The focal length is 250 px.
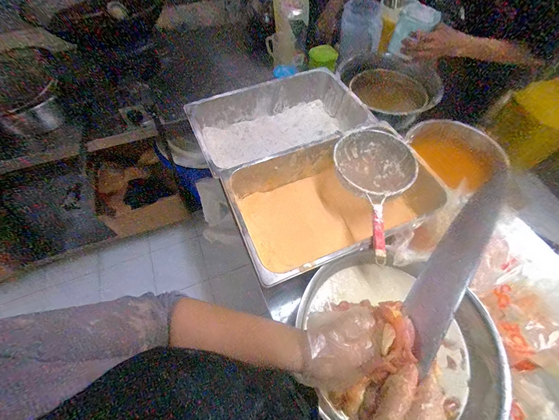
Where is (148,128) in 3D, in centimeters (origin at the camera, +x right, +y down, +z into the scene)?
(-48.4, -30.2, 93.0)

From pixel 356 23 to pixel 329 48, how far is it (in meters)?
0.13

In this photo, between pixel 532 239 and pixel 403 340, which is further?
pixel 532 239

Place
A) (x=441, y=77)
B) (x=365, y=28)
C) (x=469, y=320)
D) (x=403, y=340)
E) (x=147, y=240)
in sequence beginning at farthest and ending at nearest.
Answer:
1. (x=147, y=240)
2. (x=365, y=28)
3. (x=441, y=77)
4. (x=469, y=320)
5. (x=403, y=340)

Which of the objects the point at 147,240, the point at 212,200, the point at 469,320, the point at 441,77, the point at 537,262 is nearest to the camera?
the point at 469,320

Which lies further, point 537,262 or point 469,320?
point 537,262

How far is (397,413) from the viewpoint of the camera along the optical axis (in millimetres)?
233

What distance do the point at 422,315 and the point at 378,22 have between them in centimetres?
109.6

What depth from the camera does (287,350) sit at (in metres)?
0.32

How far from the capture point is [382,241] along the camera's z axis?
53.7 cm

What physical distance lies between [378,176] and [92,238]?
133.4cm

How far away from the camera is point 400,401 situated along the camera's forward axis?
9.37 inches

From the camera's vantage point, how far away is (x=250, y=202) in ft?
2.43

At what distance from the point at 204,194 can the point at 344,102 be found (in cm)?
73.5

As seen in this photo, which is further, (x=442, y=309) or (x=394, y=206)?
(x=394, y=206)

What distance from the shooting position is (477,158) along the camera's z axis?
0.81 m

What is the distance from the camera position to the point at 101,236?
4.161 feet

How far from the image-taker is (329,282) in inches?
23.66

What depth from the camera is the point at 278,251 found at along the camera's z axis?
2.270ft

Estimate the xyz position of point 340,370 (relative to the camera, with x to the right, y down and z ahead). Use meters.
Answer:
(0.066, 0.171, 0.269)

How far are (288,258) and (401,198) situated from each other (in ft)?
1.27

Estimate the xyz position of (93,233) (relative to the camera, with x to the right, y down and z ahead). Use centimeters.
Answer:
(-91.7, 11.4, 123.8)

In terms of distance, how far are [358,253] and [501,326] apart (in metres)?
0.32
